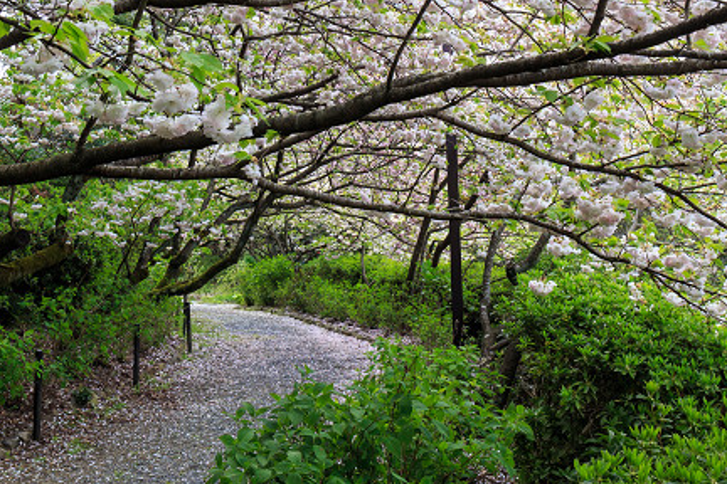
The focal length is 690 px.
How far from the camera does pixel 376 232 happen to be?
640 inches

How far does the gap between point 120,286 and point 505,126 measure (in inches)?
223

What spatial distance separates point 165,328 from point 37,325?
304 centimetres

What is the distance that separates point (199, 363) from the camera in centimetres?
1058

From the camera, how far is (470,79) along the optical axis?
104 inches

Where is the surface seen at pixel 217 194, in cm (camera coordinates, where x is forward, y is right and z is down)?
(954, -200, -68)

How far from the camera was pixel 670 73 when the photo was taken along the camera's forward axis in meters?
2.53

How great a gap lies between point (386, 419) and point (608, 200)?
2016 mm

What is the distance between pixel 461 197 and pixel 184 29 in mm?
4209

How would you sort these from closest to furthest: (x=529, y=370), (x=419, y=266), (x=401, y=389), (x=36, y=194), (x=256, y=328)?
(x=401, y=389) < (x=529, y=370) < (x=36, y=194) < (x=419, y=266) < (x=256, y=328)

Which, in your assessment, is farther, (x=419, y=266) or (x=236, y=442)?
(x=419, y=266)

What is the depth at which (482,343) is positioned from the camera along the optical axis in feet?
25.2

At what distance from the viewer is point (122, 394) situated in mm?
8228

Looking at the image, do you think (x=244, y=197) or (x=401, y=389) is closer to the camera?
(x=401, y=389)

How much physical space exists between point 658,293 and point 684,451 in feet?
7.68

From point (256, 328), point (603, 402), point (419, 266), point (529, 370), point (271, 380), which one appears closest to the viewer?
point (603, 402)

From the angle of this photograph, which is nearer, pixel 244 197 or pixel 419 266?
pixel 244 197

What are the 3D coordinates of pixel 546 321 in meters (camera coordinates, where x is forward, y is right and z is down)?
(4.78, 1.24, 0.53)

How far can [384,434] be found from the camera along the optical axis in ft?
8.74

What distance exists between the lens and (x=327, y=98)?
6472 millimetres

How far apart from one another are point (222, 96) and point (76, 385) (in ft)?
21.2

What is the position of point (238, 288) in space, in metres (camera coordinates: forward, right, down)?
(23.96, -4.28, 1.51)

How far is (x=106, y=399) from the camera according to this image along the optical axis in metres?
7.87
